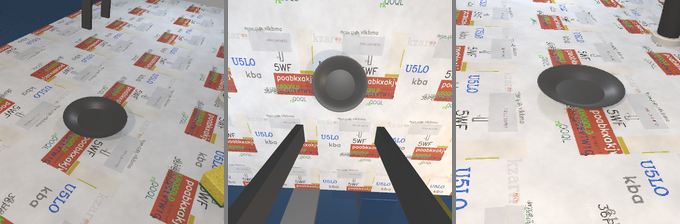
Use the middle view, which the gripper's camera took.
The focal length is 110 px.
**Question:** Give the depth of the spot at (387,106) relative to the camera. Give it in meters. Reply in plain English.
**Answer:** From the lens, the spot at (387,106) is about 0.376 m away.

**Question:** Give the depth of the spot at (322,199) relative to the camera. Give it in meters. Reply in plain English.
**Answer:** From the lens, the spot at (322,199) is about 2.143 m away.

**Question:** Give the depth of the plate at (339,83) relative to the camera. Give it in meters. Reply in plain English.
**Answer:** From the lens, the plate at (339,83) is about 0.345 m away.

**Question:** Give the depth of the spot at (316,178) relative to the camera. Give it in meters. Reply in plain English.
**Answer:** From the lens, the spot at (316,178) is about 0.527 m away.

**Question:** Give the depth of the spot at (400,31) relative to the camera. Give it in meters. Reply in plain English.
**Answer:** From the lens, the spot at (400,31) is about 0.292 m away.

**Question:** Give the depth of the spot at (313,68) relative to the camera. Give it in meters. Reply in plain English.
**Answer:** From the lens, the spot at (313,68) is about 0.333 m away.

